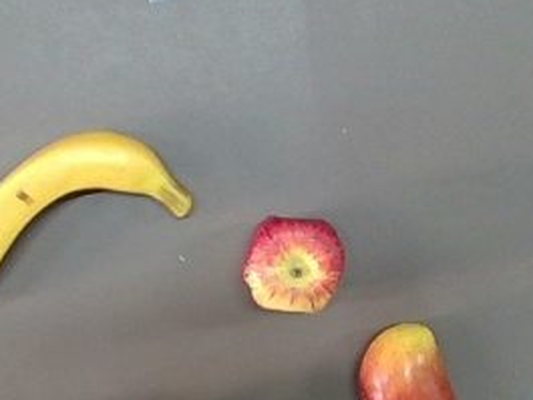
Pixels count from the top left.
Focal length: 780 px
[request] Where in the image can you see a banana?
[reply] [33, 183]
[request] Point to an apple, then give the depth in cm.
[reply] [292, 264], 50.2 cm
